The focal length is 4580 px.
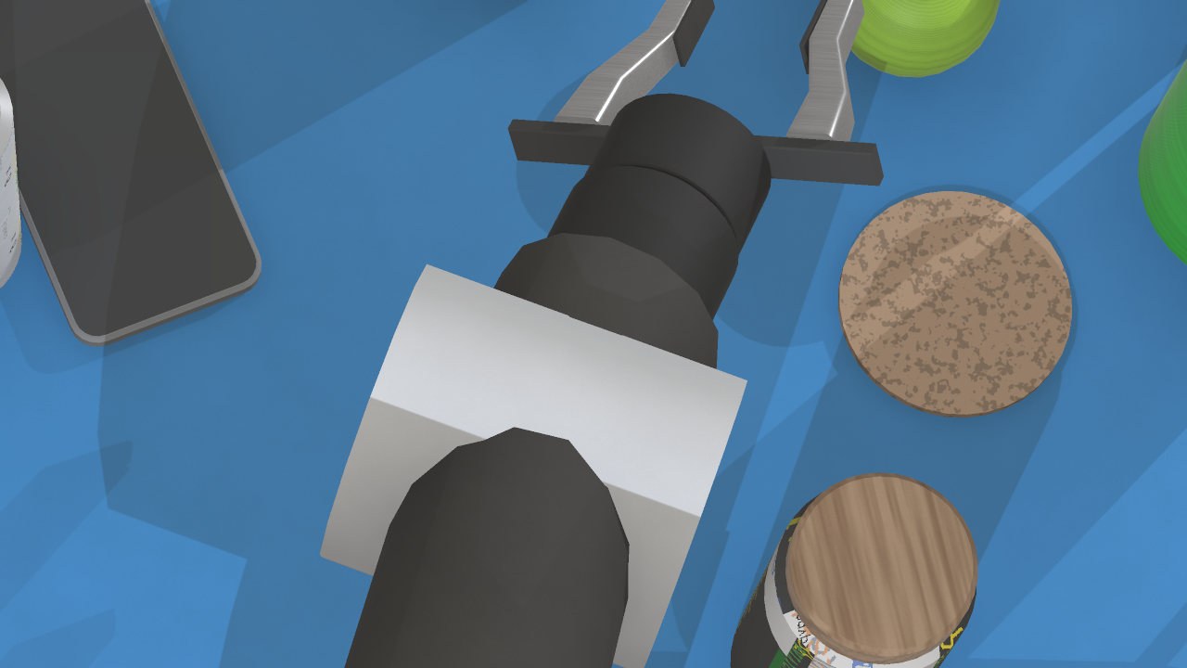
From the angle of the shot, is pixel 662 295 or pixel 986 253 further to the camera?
pixel 986 253

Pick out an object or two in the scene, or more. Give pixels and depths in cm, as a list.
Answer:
- jar (863, 581): 151.2 cm

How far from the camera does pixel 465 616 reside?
1332 millimetres

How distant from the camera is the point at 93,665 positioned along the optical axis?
1.63 m

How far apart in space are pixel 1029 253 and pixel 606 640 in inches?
15.36

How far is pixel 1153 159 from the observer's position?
170.0cm

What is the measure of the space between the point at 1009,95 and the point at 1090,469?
0.15 m

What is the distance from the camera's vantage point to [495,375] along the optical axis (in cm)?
141.5

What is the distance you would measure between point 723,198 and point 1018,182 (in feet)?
0.77

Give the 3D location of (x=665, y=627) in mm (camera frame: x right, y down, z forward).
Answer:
(26, 106, 1652)

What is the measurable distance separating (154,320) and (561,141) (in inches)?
7.24

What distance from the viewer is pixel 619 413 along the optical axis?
1415mm

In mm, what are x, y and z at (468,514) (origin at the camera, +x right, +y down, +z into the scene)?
(-37, 54, 1375)

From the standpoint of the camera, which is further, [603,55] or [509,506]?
[603,55]

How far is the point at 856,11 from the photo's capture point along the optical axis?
1593 millimetres

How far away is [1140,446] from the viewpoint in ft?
5.55

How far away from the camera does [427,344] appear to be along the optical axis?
141.6 cm

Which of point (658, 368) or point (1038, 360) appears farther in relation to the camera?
point (1038, 360)
